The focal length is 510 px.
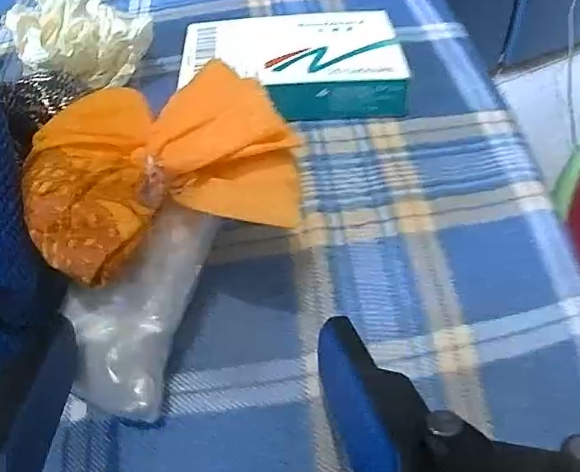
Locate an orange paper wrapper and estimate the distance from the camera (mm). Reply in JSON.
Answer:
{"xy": [156, 170], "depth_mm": 116}

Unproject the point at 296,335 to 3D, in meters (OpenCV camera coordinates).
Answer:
(0.002, 0.029, 0.144)

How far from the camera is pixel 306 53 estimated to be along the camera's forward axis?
190 millimetres

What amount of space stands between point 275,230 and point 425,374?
0.220 ft

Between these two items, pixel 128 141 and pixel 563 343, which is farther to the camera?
pixel 563 343

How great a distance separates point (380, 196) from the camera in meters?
0.173

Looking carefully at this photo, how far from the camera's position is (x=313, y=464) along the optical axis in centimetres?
12.3

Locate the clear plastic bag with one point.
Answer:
[136, 334]

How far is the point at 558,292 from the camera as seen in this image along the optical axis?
14.8cm

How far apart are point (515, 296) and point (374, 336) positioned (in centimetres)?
4.8

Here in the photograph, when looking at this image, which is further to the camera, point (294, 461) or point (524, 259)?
point (524, 259)

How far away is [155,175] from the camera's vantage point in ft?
0.378

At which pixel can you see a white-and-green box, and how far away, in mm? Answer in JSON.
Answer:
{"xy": [296, 63], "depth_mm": 187}

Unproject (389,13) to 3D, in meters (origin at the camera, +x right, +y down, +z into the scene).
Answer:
(0.055, -0.113, 0.241)

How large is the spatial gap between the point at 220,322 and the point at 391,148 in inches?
3.57

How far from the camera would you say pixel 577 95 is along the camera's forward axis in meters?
1.046

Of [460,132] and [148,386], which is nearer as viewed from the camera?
[148,386]

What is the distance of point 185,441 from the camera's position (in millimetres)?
126

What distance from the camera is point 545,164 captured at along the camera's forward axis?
924 mm

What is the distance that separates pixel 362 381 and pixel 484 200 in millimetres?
101
